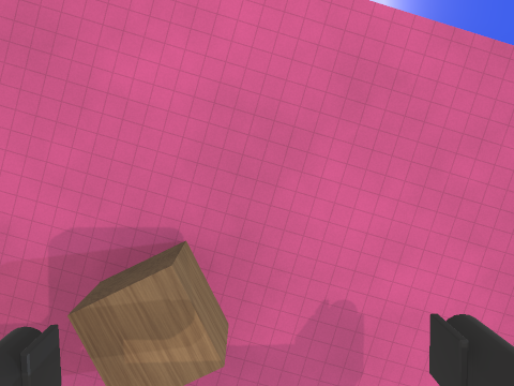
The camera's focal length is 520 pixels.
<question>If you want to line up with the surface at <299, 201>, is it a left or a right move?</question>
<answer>Easy: right.</answer>
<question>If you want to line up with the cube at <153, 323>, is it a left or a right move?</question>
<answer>Easy: left.</answer>
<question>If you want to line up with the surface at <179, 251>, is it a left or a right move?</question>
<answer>Easy: left.</answer>
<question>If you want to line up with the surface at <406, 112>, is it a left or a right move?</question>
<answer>Easy: right.</answer>
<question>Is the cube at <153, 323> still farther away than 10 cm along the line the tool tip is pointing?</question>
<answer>no</answer>
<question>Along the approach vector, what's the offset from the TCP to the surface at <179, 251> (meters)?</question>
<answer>About 0.072 m.</answer>
